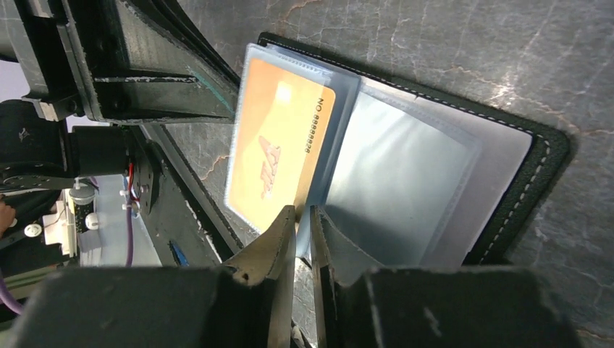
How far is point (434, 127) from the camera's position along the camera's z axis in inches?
4.24

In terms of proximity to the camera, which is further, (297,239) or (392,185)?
(297,239)

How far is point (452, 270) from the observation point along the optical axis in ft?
0.111

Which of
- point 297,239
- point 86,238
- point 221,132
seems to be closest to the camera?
point 297,239

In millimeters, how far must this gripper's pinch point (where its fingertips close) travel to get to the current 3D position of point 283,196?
12

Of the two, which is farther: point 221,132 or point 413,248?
point 221,132

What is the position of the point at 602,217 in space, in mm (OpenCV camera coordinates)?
(77, 11, 80)

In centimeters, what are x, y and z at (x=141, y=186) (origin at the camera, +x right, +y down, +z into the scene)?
(-19.0, 1.3, 36.0)

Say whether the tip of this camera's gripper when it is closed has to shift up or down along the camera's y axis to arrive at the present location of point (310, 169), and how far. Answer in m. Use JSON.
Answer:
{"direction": "up", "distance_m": 0.020}

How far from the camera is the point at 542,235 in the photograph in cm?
9.0

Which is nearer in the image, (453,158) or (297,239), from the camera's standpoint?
(453,158)

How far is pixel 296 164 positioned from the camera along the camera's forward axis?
142mm

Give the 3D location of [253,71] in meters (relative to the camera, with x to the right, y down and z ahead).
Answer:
(-0.025, -0.050, 0.150)

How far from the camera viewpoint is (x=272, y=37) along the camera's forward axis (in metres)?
0.177

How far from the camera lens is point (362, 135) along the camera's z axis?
0.128m

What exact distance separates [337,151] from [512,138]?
0.066 meters

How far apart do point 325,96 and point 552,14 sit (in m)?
0.073

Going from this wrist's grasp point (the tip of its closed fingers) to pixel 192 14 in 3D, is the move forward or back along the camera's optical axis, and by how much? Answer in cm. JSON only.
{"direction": "forward", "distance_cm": 10.5}

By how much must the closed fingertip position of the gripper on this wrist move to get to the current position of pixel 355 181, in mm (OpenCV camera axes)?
(22, -14, -17)

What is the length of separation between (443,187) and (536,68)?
44mm

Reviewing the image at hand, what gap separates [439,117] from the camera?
0.106 meters

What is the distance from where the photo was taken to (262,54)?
14.4cm

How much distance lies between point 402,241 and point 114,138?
0.377 m

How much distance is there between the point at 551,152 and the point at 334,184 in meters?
0.079

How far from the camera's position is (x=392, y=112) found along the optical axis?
0.119 m

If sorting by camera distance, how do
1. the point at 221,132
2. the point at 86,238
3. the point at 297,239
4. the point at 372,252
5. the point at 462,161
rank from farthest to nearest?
the point at 86,238 → the point at 221,132 → the point at 297,239 → the point at 372,252 → the point at 462,161

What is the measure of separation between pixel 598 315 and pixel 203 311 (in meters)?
0.104
